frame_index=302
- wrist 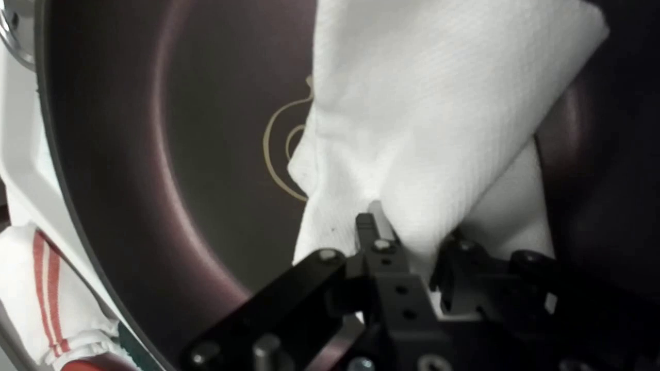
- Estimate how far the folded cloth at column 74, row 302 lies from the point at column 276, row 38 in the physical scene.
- around 33.9 cm
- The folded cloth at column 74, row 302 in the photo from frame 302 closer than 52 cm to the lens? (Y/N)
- Y
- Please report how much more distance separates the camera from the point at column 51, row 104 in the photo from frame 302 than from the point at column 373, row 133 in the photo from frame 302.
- around 6.8 cm
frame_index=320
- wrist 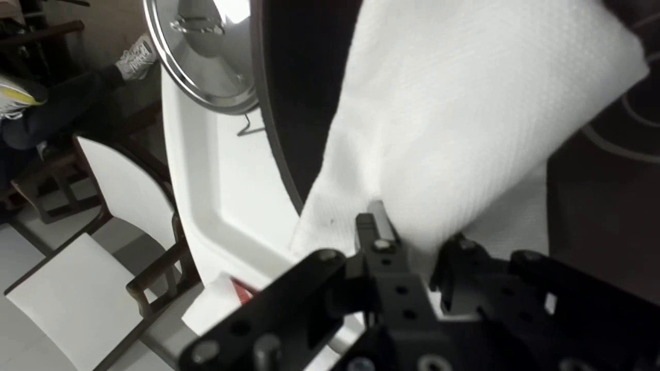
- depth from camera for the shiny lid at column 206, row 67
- around 22.5 cm
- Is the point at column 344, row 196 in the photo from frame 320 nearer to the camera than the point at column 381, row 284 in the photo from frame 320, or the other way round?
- the point at column 381, row 284 in the photo from frame 320
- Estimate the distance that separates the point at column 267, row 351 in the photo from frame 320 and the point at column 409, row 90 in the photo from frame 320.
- around 10.0 cm
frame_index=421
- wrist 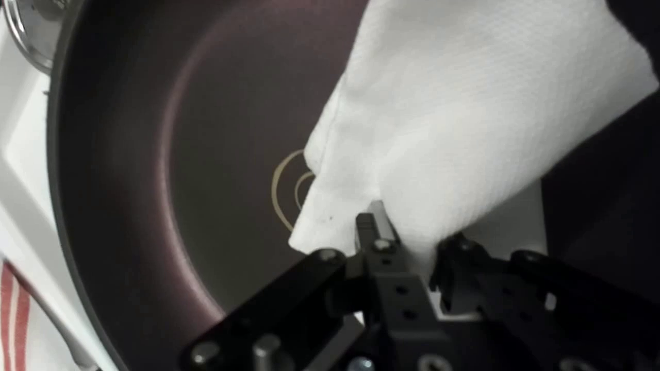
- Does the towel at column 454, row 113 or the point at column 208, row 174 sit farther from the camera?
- the point at column 208, row 174
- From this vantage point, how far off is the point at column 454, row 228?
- around 13.0 cm
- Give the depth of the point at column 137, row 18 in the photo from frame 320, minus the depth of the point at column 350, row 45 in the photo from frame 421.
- 131.9 cm
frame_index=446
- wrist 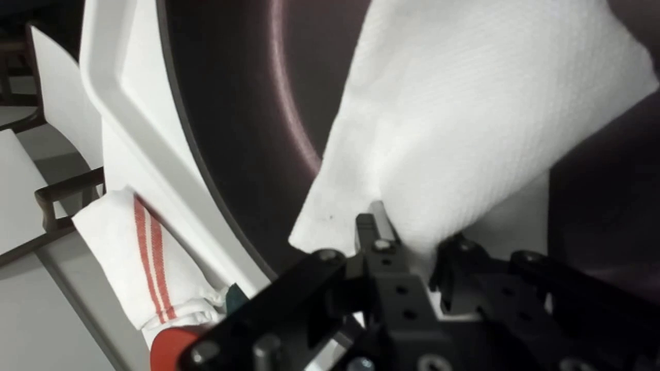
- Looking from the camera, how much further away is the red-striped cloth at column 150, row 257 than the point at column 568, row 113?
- around 26.0 cm
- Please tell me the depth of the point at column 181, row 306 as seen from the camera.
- around 35.4 cm
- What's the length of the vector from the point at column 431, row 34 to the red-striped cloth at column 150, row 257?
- around 34.2 cm
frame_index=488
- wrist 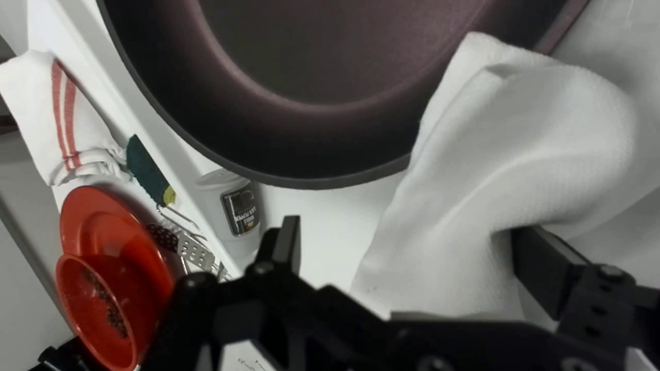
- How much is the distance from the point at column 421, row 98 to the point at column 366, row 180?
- around 6.2 cm
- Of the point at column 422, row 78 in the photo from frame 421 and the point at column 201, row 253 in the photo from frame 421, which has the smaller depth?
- the point at column 422, row 78 in the photo from frame 421
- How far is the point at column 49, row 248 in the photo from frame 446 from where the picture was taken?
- around 133.0 cm
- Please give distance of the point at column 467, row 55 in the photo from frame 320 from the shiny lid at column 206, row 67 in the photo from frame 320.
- around 15.9 cm
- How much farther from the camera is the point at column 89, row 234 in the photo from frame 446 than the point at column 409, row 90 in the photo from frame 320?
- 27.7 cm
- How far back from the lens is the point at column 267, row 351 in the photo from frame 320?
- around 8.3 cm
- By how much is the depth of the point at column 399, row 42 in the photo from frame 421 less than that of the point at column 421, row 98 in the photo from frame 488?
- 8.2 cm
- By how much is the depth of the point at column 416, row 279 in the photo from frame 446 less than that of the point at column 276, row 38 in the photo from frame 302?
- 10.1 cm
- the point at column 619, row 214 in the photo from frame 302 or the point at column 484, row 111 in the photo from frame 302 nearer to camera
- the point at column 484, row 111 in the photo from frame 302
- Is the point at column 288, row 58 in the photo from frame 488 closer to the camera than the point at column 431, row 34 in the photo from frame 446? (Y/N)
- N
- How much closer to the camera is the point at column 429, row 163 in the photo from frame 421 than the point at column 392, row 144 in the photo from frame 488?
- 7.7 cm
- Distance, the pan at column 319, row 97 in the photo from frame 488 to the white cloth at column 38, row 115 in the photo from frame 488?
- around 35.6 cm
